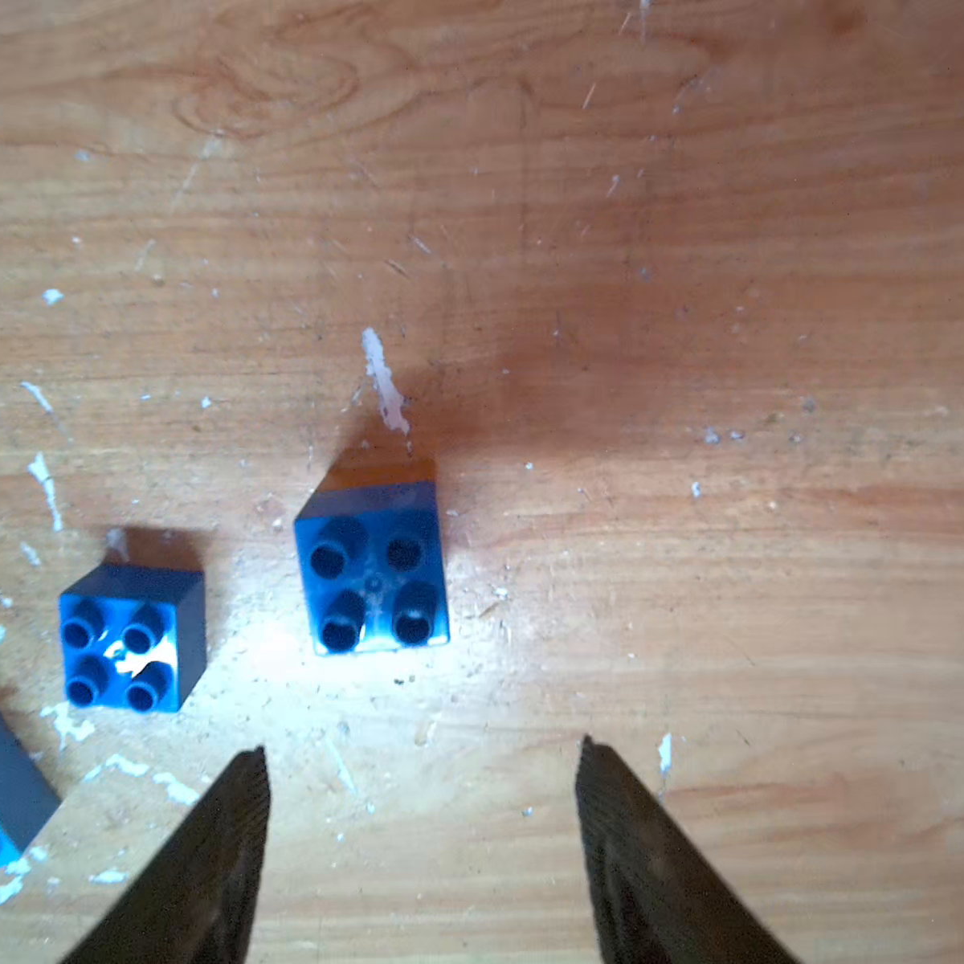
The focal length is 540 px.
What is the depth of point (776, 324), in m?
0.143
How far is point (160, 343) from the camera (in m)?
0.147
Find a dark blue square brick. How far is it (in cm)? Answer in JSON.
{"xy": [368, 533], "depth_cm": 11.7}
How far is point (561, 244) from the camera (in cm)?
13.9
